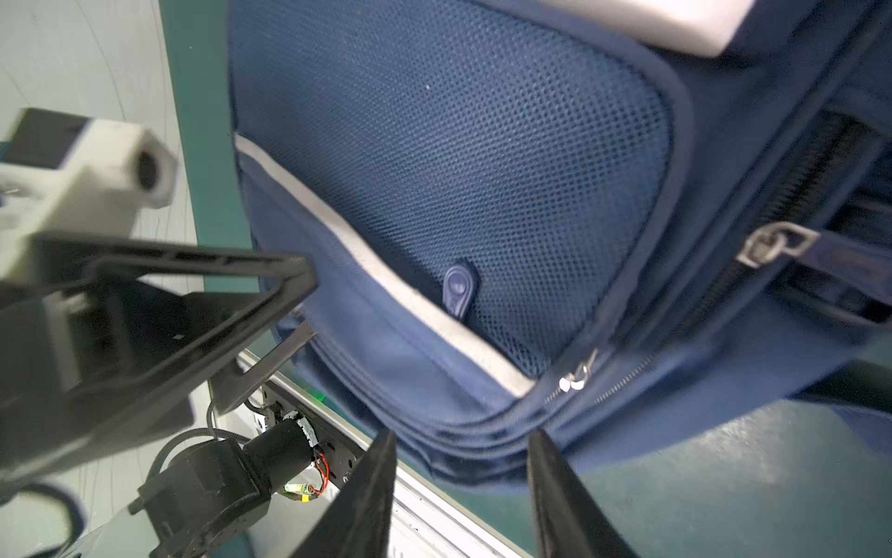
Using clock directions with 12 straight ahead, is the bag at (639, 204) nearer 3 o'clock or 9 o'clock for someone in front of the camera facing it?
9 o'clock
If the bag at (639, 204) were dragged vertically to the bottom of the photo, would the bottom-right quarter contain it?
yes
